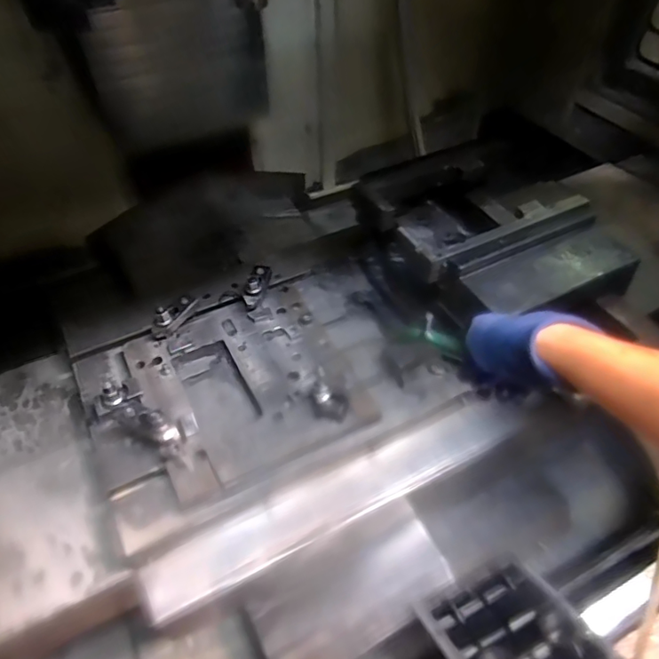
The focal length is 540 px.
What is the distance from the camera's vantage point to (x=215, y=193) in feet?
5.518

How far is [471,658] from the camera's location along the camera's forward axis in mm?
784

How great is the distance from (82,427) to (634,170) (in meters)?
1.585

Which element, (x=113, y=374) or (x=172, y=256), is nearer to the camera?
(x=113, y=374)

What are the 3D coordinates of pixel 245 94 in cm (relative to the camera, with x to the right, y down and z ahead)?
(-24.6, -69.0, 157.6)

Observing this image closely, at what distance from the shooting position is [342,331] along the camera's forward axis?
1030 millimetres

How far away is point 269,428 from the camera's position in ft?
2.716

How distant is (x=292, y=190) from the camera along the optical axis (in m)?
1.858

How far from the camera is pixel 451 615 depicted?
2.771 feet

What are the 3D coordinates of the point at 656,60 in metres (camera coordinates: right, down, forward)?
(0.961, -0.789, 1.576)

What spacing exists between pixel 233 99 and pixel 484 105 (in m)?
1.110

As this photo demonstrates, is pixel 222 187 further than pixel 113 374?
Yes

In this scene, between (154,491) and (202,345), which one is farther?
(202,345)

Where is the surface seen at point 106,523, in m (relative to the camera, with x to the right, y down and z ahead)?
(-0.332, 0.288, 0.797)

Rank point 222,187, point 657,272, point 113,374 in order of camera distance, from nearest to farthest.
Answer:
point 113,374 < point 657,272 < point 222,187

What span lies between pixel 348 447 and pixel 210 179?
3.655 feet

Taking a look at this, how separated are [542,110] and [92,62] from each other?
155.0 centimetres

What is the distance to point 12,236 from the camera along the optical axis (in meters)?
1.449

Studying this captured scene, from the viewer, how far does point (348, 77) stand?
1.641 metres

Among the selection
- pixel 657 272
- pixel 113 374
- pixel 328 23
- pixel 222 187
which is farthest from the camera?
pixel 222 187

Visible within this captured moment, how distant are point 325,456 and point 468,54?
1874mm

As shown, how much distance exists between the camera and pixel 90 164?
1.497 m

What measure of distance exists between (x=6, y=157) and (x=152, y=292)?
50.5cm
